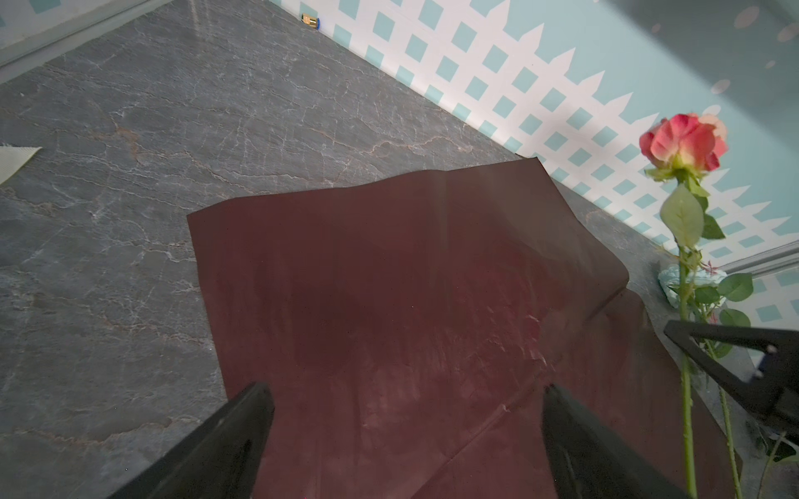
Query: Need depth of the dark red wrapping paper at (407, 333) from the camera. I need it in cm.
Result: 27.6 cm
